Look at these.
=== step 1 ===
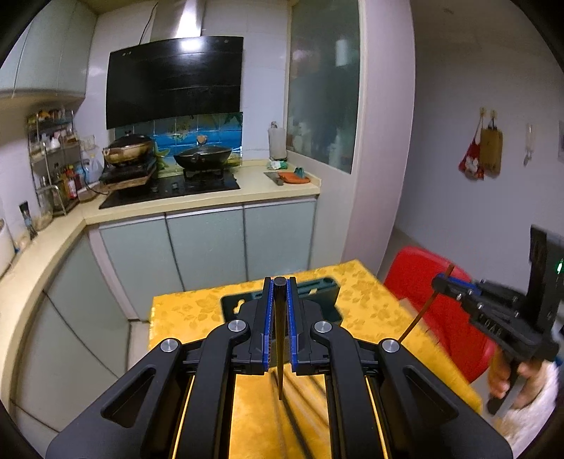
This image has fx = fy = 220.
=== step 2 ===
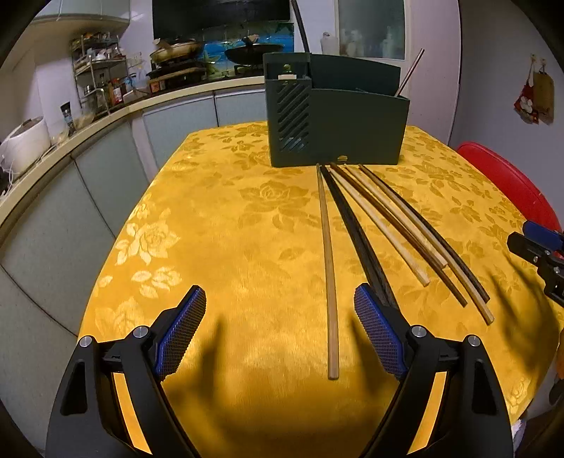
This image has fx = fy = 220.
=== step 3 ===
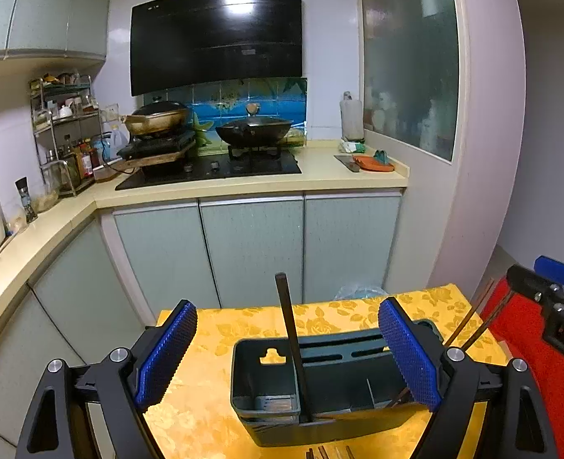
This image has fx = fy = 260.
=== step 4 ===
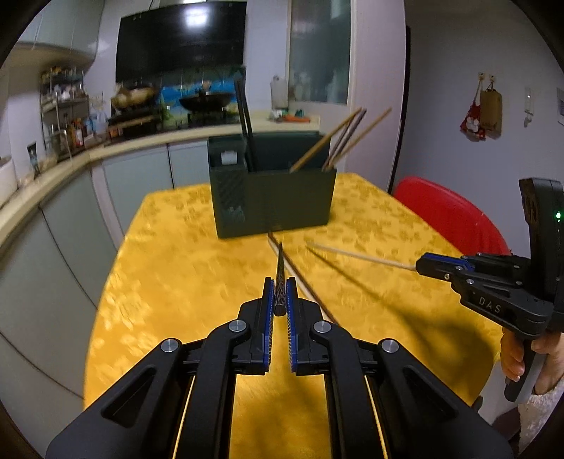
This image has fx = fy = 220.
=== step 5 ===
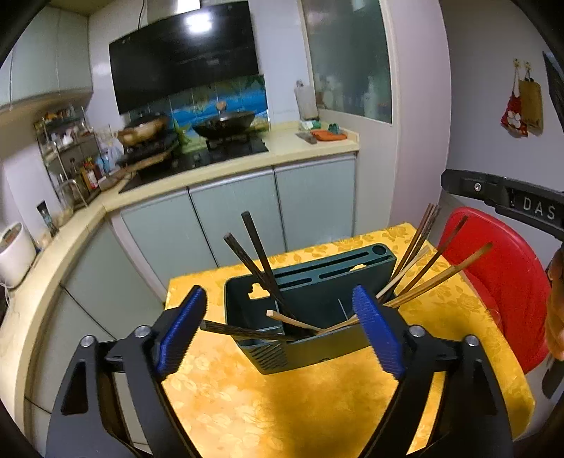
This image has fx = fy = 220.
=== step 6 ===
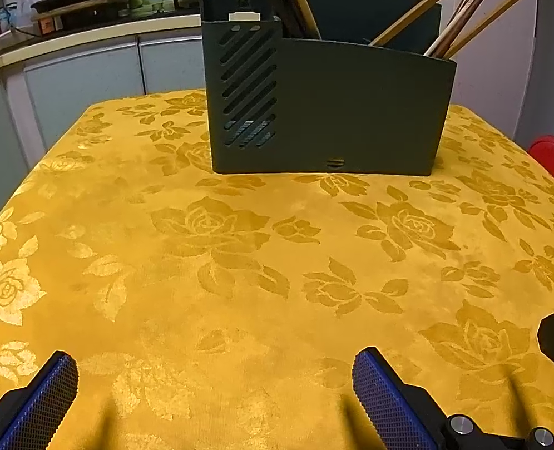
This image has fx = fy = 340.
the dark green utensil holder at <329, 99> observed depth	25.4 centimetres
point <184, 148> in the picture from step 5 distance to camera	119.8 centimetres
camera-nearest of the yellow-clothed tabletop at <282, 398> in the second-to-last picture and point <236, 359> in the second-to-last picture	The yellow-clothed tabletop at <282, 398> in the second-to-last picture
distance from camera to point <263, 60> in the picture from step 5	100.0 centimetres
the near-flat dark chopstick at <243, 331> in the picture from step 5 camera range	16.1 centimetres
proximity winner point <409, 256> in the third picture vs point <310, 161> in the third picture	Point <409, 256> in the third picture
